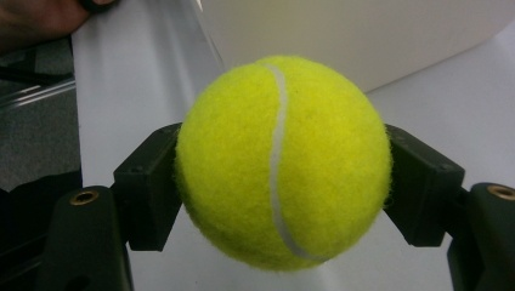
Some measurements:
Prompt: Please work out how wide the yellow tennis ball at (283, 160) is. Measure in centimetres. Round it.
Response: 6 centimetres

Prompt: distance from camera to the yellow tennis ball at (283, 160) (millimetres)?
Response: 65 millimetres

